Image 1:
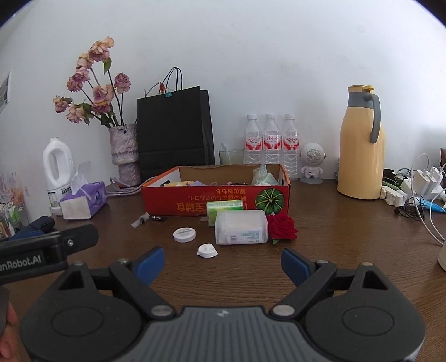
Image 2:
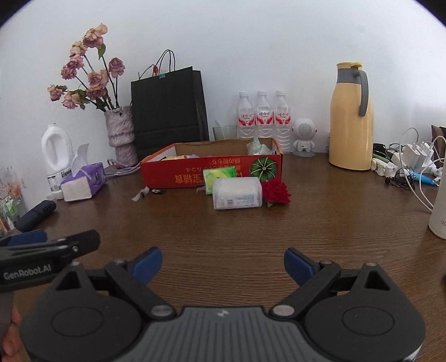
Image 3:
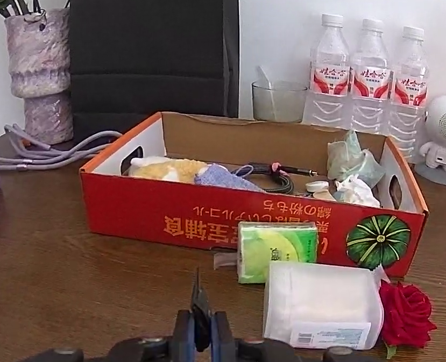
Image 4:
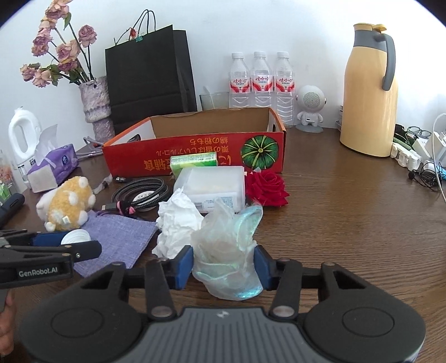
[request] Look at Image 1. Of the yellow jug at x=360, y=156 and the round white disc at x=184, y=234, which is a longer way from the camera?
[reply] the yellow jug
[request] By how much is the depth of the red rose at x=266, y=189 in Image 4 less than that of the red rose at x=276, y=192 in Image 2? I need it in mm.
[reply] 109 millimetres
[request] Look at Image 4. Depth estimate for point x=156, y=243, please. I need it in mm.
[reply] approx. 222 millimetres
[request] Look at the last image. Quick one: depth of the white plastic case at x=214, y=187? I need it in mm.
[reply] approx. 237 millimetres
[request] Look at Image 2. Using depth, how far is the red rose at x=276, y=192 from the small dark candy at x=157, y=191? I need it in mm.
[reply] approx. 267 millimetres
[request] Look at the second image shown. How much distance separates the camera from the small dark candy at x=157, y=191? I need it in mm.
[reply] approx. 460 millimetres
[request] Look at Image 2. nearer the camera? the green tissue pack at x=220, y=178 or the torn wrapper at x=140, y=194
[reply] the green tissue pack
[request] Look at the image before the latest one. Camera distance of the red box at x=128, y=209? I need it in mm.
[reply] approx. 379 millimetres
